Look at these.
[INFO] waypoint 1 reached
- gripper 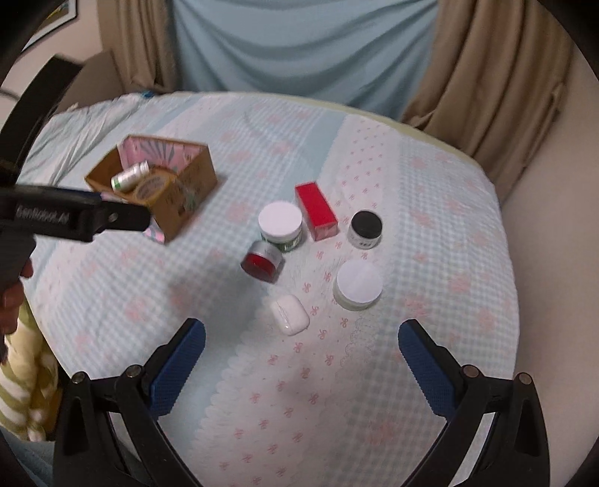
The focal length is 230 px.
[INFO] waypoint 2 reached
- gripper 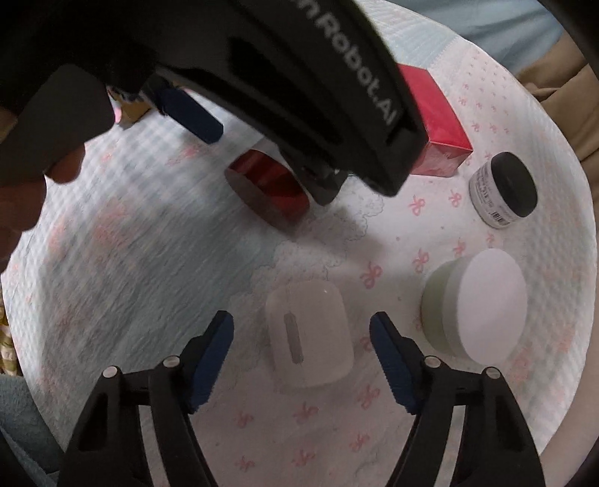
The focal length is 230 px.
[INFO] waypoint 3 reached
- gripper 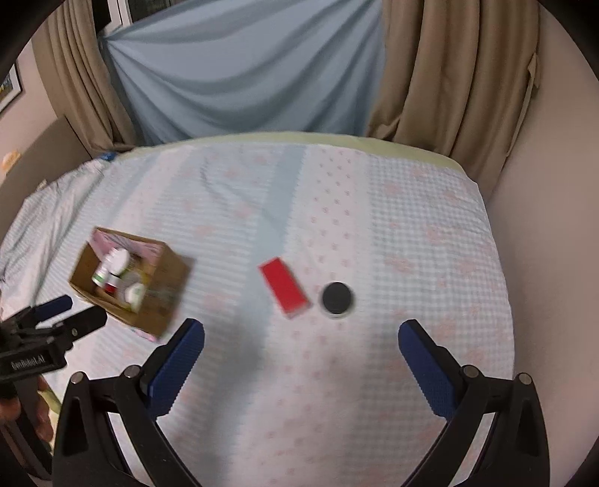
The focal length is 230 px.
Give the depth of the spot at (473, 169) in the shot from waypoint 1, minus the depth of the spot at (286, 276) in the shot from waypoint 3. 14.5 centimeters
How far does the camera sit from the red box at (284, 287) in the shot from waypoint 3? 37.7 centimeters
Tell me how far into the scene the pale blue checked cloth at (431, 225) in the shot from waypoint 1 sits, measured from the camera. 40.3 centimeters
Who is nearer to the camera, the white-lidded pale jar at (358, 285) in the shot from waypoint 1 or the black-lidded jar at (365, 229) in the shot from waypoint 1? The white-lidded pale jar
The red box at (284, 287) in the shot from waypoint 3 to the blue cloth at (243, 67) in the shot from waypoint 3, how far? 85.0 centimeters
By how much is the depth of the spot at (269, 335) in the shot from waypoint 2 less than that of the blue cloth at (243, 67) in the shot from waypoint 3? 54.8 centimeters
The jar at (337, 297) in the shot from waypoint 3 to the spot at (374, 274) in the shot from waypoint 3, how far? 10.0 centimeters
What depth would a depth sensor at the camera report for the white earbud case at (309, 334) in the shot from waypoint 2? 10.9 centimeters
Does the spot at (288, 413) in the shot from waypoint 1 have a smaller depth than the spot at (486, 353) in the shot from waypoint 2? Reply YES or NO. NO
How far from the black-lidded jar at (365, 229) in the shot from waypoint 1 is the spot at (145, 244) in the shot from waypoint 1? 39.3 centimeters
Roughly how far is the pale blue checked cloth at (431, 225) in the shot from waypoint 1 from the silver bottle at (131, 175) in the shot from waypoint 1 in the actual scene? 67.1 centimeters
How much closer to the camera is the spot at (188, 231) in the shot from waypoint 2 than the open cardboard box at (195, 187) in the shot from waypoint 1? 26.0 centimeters
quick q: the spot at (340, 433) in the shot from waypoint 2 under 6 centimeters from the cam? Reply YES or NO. NO
